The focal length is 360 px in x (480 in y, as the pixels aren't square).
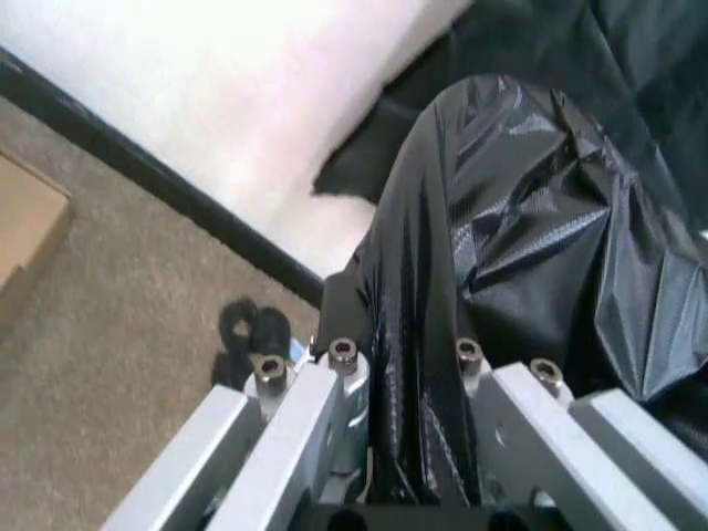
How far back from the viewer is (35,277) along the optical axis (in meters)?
0.36

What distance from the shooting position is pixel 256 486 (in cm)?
5.9

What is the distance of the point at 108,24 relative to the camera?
333 millimetres

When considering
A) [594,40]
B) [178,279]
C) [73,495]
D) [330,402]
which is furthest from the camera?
[178,279]

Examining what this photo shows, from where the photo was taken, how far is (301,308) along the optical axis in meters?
0.58

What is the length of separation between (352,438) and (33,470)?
386 mm

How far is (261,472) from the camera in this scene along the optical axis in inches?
2.38

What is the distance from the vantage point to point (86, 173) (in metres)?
0.43

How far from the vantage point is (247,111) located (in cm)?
37.5

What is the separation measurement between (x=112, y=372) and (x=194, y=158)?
20.2 centimetres

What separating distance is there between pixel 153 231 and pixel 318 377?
0.46 metres

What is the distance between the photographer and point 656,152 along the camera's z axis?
0.31 m

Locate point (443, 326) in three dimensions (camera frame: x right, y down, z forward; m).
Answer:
(0.025, 0.012, 0.098)

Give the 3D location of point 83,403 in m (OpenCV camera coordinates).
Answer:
(-0.278, 0.105, 0.366)

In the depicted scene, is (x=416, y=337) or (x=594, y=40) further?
(x=594, y=40)

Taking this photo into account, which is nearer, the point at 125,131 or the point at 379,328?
the point at 379,328

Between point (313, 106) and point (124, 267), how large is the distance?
0.891ft

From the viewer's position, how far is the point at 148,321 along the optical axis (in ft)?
1.41

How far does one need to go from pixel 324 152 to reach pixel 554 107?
0.27 meters

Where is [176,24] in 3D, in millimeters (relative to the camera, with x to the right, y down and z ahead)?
(-161, -166, 325)

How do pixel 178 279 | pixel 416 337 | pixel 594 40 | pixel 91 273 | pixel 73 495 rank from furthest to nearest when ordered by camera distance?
pixel 178 279
pixel 91 273
pixel 73 495
pixel 594 40
pixel 416 337

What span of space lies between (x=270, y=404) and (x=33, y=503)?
14.79 inches

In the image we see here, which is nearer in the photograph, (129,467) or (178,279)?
(129,467)
